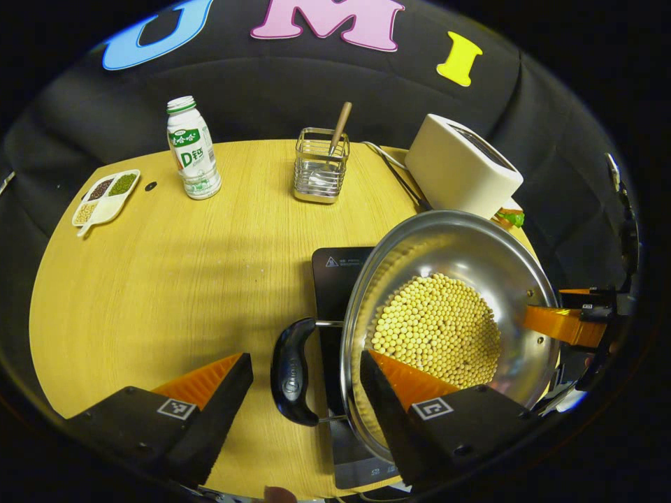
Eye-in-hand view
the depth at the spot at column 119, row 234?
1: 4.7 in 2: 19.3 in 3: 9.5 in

3

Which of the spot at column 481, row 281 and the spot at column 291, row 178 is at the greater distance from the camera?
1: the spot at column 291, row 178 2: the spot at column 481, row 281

1

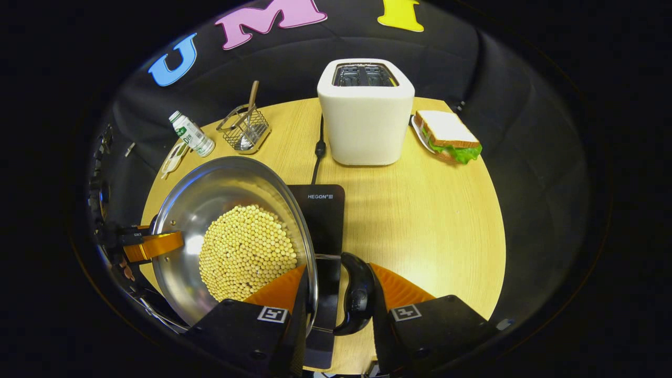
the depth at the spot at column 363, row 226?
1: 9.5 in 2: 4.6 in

1

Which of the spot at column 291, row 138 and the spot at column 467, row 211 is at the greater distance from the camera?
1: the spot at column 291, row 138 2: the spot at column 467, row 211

1

